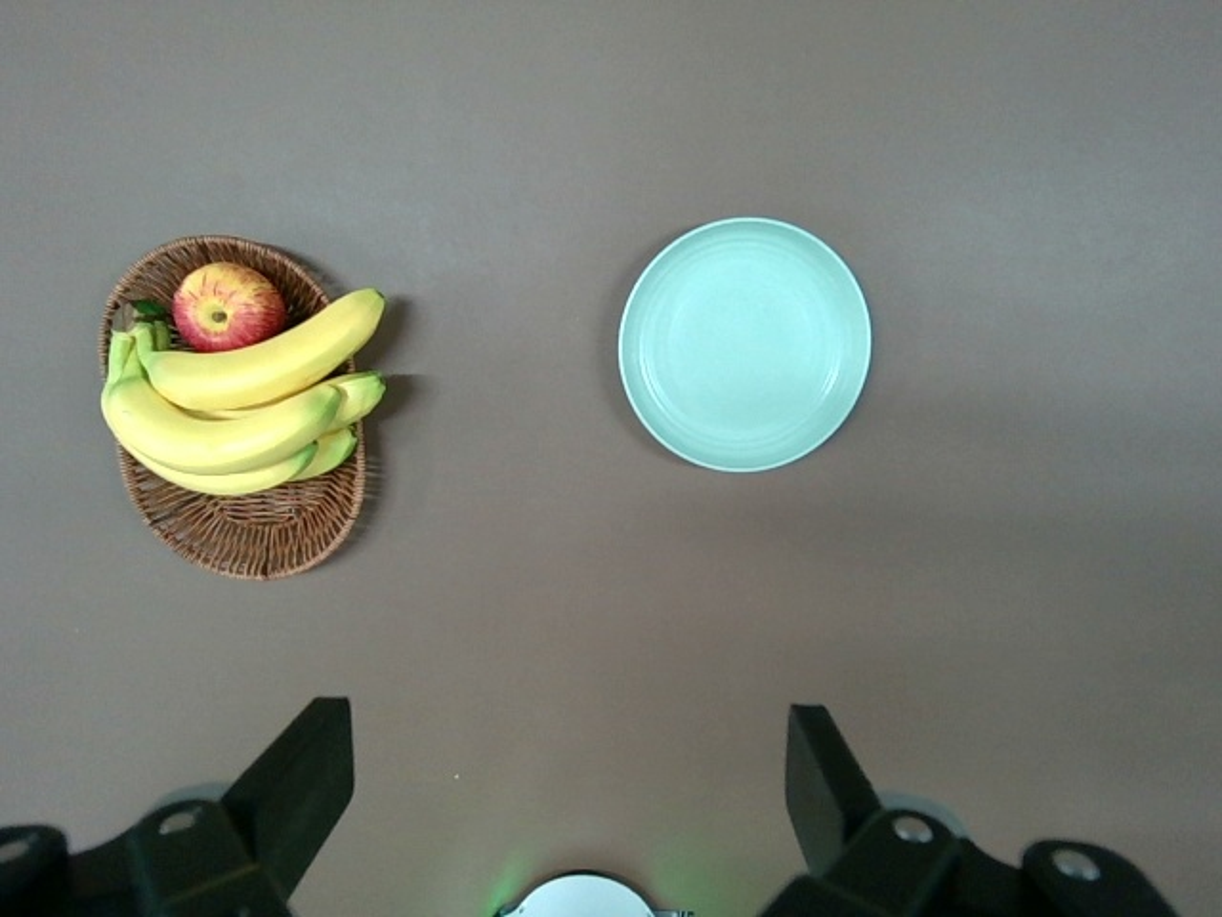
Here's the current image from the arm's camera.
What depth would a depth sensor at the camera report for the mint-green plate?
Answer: 60.0cm
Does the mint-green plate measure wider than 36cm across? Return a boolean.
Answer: False
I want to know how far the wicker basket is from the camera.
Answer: 63.7cm
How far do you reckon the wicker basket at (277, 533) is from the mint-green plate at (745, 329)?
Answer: 43.3cm
